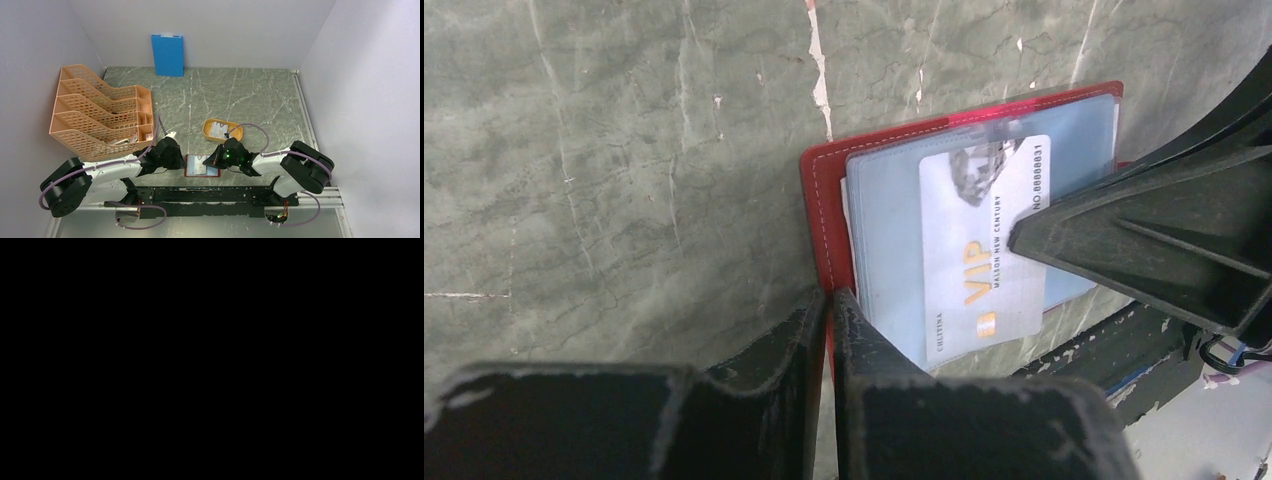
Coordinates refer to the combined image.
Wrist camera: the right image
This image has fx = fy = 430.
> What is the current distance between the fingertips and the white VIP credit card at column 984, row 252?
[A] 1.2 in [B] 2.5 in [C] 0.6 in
B
